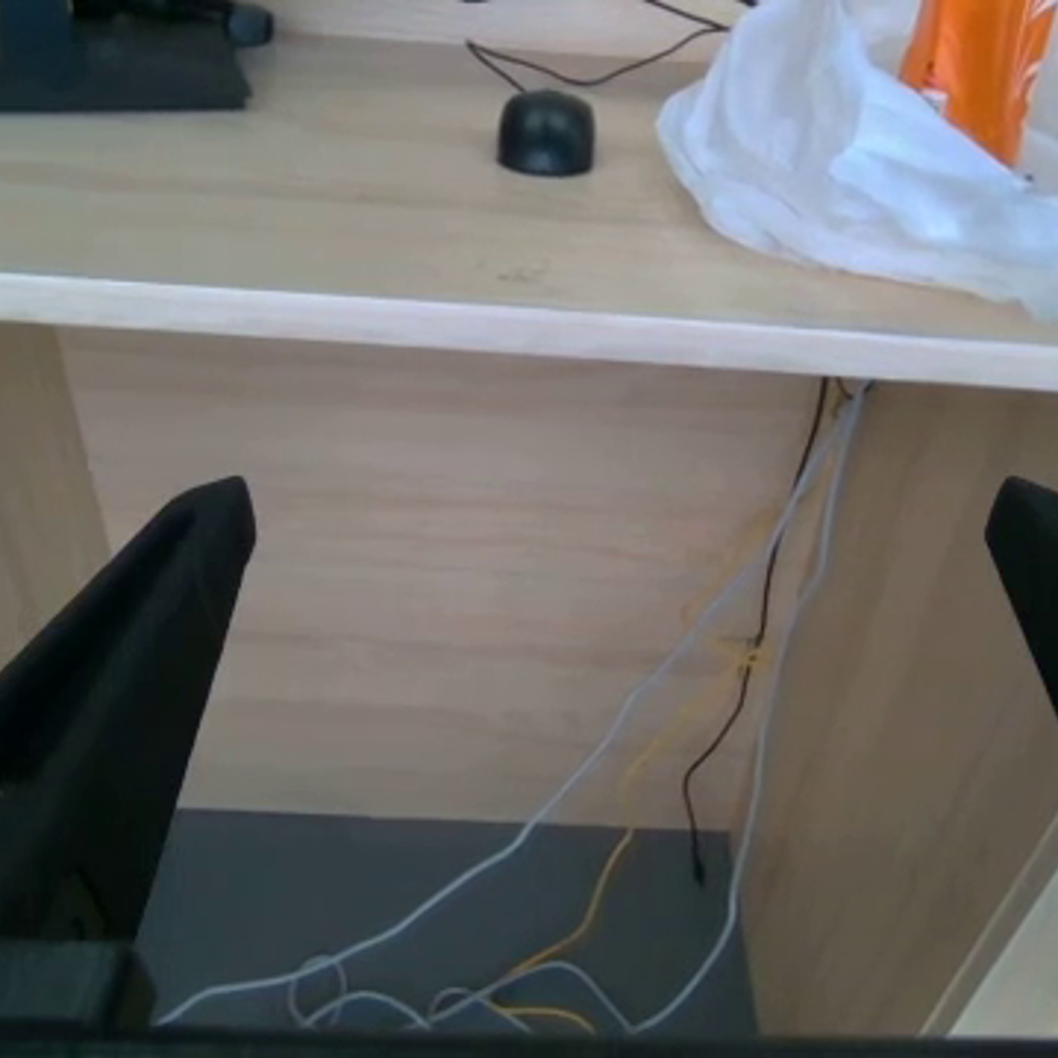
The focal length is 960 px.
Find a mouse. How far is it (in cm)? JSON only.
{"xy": [548, 127], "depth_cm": 48.8}
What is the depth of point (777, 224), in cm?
40.5
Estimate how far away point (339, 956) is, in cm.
113.4
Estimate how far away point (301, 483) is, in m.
0.956
